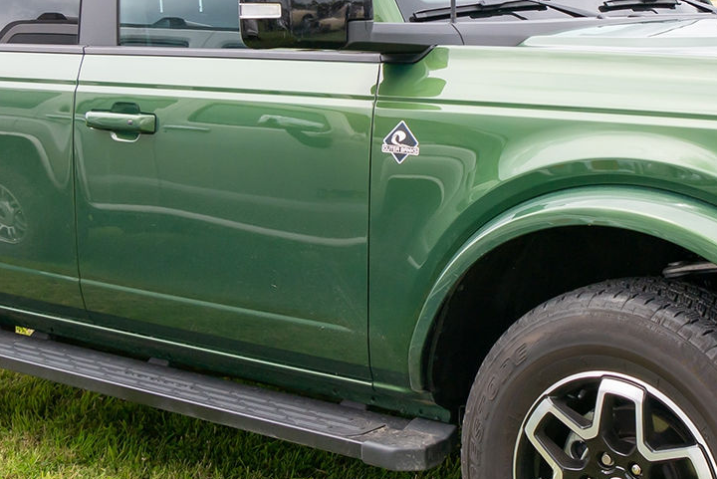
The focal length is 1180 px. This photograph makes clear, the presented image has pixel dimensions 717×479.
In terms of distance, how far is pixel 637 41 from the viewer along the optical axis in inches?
116

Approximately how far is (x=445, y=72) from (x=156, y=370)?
1519 millimetres

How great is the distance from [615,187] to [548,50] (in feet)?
1.35

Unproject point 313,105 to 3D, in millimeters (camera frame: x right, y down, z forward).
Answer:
(-119, -362, 3192)

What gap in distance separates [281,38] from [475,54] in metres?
0.48

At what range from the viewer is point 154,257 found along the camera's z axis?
12.0ft

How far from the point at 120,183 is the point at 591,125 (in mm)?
1610

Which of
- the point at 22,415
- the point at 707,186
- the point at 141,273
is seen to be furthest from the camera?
the point at 22,415

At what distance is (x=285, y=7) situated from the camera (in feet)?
9.22

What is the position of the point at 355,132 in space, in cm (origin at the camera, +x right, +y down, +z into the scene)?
(-1, -28, 310)

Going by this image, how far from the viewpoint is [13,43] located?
13.6 feet

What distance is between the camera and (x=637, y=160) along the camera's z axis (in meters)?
2.58

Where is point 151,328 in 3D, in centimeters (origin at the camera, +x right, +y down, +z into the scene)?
(-65, 28, 384)

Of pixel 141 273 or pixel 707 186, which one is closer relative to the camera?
pixel 707 186

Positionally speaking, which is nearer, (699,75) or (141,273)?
(699,75)

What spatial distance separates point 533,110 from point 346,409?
3.59ft

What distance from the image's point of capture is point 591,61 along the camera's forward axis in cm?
275

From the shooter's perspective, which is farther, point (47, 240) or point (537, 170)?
point (47, 240)

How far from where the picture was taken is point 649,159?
2563mm

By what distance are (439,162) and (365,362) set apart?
0.64m

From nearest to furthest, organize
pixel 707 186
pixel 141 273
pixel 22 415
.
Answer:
pixel 707 186
pixel 141 273
pixel 22 415

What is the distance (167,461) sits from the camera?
169 inches

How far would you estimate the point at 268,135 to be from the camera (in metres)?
3.28
